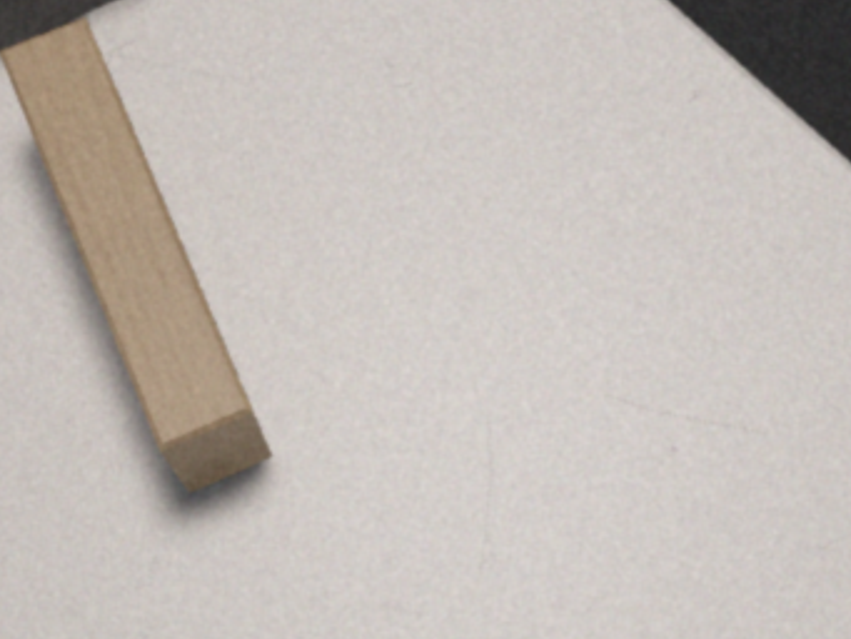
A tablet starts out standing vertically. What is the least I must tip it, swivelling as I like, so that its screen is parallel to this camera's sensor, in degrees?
73
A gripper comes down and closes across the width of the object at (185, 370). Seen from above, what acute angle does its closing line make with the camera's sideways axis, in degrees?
20
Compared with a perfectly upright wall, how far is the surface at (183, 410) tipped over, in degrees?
90
